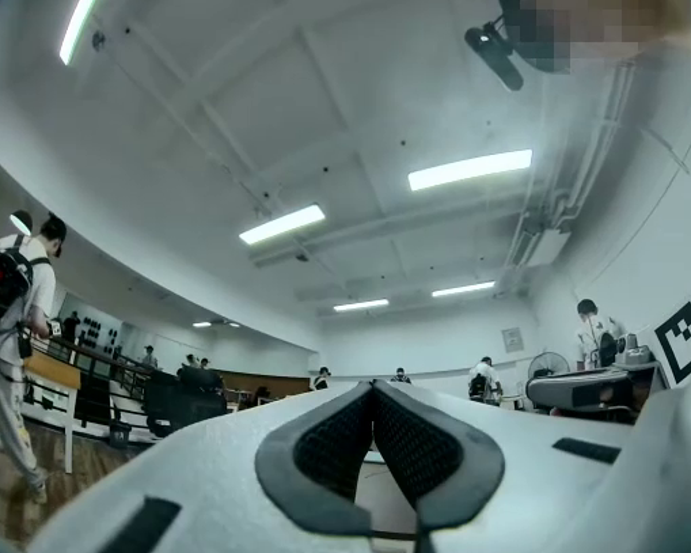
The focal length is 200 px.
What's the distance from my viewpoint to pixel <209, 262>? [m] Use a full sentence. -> From the look of it, pixel <209, 262> is 3.30 m from the camera.
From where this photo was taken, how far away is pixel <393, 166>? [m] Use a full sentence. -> The photo places pixel <393, 166> at a depth of 2.51 m.
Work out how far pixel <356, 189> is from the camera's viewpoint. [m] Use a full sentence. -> Looking through the camera, pixel <356, 189> is about 2.87 m away.
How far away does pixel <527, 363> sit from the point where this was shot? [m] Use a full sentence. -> From the viewpoint of this photo, pixel <527, 363> is 3.41 m away.
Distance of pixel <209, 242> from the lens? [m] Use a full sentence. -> Looking through the camera, pixel <209, 242> is about 3.36 m away.
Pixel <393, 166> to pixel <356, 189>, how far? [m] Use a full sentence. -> Pixel <356, 189> lies at a distance from pixel <393, 166> of about 0.62 m.
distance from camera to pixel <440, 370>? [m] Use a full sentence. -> The distance between the lens and pixel <440, 370> is 4.25 m.
